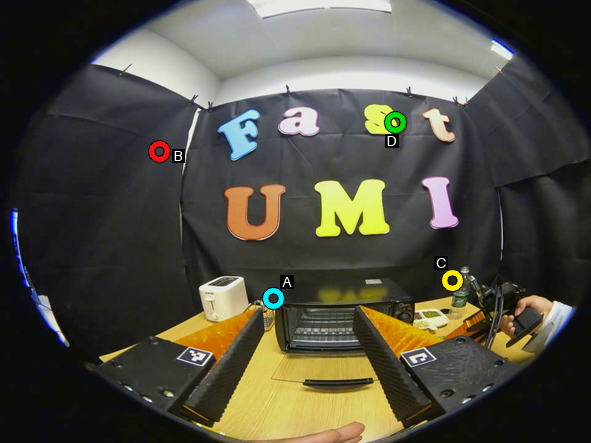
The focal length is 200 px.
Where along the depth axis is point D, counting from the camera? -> 81.7 centimeters
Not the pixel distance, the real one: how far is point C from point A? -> 86.2 centimeters
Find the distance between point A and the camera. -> 82.3 centimeters
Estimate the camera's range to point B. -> 76.7 centimeters
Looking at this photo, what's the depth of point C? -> 66.8 centimeters
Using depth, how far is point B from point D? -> 123.5 centimeters
